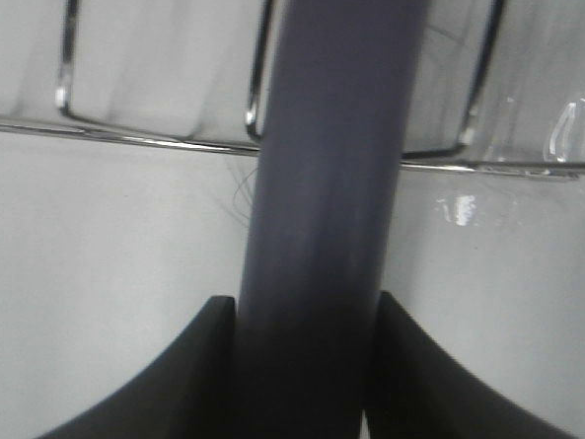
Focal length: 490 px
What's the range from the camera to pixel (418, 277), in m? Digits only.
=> 0.212
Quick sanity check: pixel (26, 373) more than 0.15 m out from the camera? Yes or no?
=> yes
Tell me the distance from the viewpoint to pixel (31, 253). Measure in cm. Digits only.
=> 21.9
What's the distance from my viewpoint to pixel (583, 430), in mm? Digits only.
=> 219
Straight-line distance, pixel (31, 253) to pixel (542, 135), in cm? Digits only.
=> 22.1
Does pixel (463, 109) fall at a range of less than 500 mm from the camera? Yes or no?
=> yes
